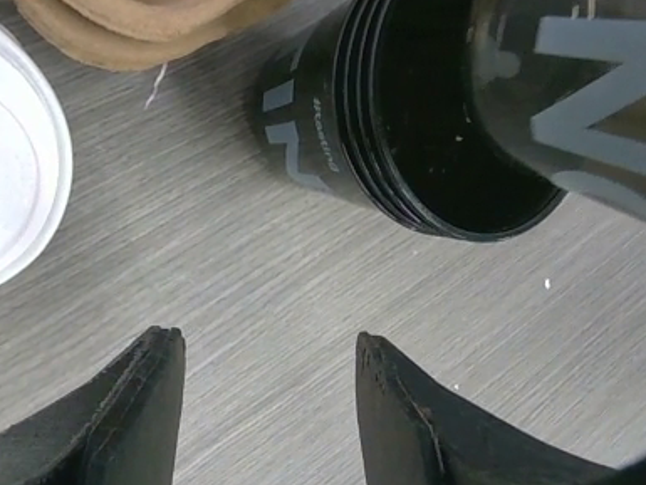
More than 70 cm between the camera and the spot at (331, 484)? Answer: Nope.
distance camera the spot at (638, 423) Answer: 43.2 cm.
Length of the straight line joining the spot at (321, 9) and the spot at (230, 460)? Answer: 20.1 cm.
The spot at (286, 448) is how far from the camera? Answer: 30.0 cm.
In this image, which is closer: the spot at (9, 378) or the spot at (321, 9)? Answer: The spot at (9, 378).
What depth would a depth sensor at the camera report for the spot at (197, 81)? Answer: 26.3 cm.
